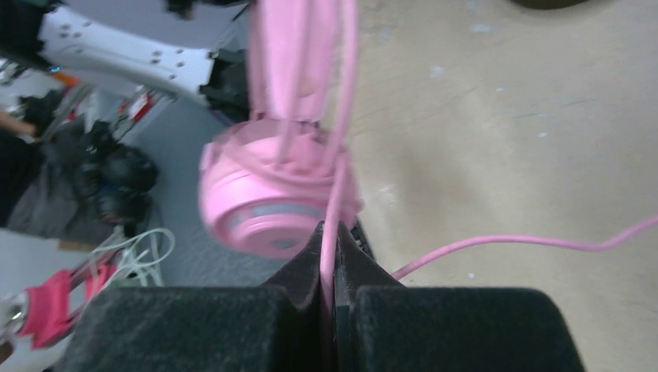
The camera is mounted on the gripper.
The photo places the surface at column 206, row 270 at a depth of 591 mm.
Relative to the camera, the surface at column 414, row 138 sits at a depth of 428 mm.
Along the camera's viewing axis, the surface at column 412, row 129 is 433 mm out.
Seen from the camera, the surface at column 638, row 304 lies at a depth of 284 mm.
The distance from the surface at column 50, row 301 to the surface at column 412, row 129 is 939 mm.
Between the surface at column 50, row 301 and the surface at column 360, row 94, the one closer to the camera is the surface at column 360, row 94.
